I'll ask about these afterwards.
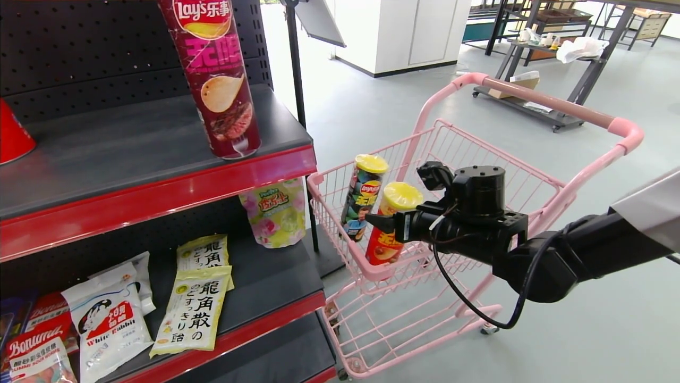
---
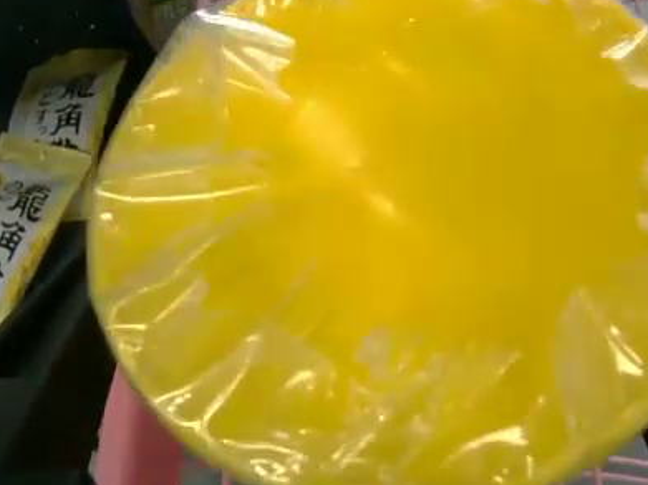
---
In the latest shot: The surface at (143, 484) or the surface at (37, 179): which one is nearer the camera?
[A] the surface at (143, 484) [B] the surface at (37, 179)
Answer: A
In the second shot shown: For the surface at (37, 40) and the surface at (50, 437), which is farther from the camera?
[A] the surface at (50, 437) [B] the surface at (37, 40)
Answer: B
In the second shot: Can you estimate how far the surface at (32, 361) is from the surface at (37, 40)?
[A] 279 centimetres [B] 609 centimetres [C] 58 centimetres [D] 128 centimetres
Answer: C
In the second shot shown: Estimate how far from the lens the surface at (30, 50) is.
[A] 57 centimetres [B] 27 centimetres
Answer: A
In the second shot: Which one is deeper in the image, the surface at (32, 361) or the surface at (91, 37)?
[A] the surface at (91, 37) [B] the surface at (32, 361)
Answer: A
